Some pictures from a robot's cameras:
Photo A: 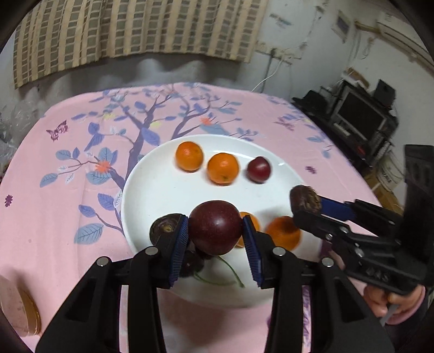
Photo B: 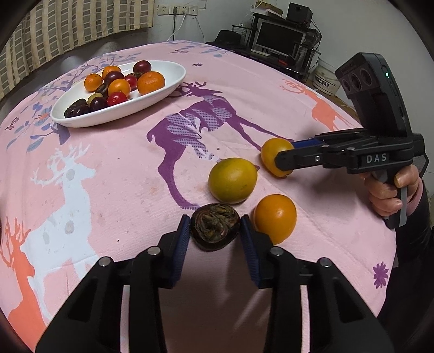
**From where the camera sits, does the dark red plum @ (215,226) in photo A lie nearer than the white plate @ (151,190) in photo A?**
Yes

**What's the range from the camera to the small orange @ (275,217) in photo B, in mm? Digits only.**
107

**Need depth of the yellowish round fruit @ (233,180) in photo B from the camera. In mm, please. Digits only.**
123

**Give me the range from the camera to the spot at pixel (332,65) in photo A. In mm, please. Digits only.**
938

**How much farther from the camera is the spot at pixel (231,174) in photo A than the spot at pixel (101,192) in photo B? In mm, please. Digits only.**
90

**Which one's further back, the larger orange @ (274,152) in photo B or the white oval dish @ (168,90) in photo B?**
white oval dish

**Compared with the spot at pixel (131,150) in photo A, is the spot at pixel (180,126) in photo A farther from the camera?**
Yes

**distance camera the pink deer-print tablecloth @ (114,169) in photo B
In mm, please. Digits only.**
151

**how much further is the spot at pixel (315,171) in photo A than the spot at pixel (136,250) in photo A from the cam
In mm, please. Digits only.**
195

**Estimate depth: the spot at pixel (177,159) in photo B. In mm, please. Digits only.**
168

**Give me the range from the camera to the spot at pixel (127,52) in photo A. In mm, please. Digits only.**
505

